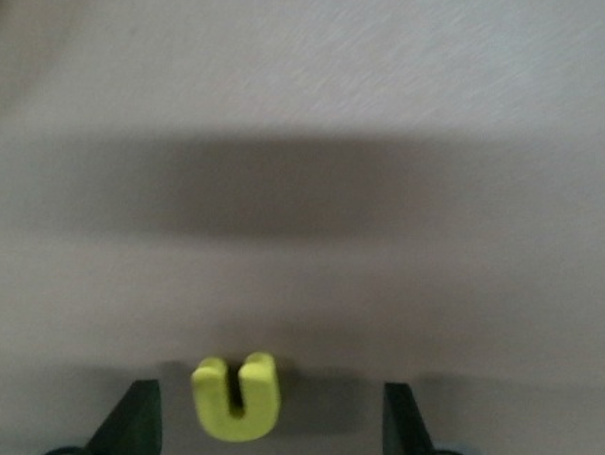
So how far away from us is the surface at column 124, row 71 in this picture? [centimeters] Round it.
about 15 centimeters
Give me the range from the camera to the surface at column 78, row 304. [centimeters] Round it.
about 17 centimeters
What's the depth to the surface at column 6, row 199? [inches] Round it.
about 6 inches
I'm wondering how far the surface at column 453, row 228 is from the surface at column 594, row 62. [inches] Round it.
about 2 inches
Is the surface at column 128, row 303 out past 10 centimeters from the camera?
yes
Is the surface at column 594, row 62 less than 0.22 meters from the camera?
yes
